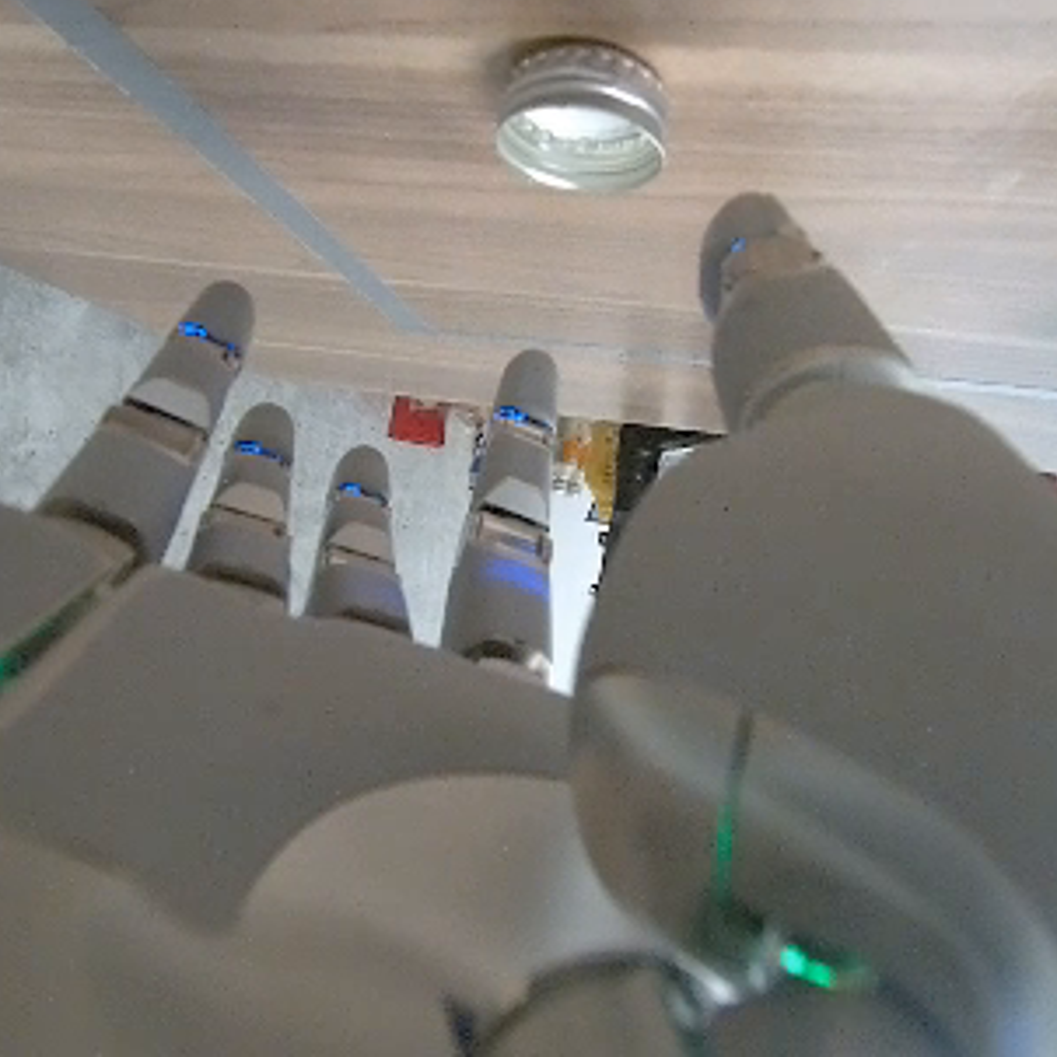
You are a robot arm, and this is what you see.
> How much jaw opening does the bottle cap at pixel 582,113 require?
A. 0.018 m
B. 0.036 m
B.
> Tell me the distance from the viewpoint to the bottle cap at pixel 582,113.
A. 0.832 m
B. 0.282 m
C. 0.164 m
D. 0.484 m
C.
